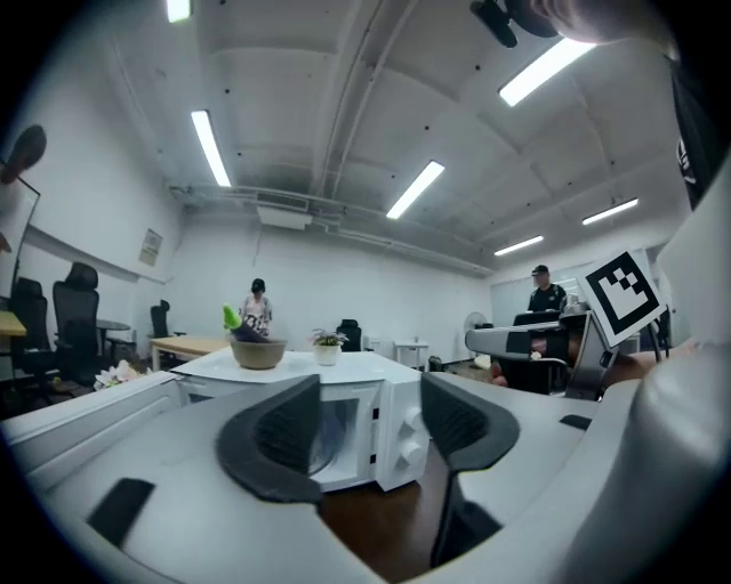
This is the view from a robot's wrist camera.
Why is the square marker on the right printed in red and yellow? It's actually black and white.
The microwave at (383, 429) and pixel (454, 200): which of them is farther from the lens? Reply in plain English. Between the microwave at (383, 429) and pixel (454, 200), the object deeper in the scene is pixel (454, 200).
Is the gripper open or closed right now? The gripper is open, with a clear gap between its two fingers.
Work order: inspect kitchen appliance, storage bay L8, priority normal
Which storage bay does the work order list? Storage bay L8
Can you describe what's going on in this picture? A wide fisheye view looks past a pair of dark gripper fingers toward a white appliance with a bowl and a potted plant on top. Behind it is a white-walled room with office chairs, tables and long ceiling lights. Two people wearing caps are in the background.
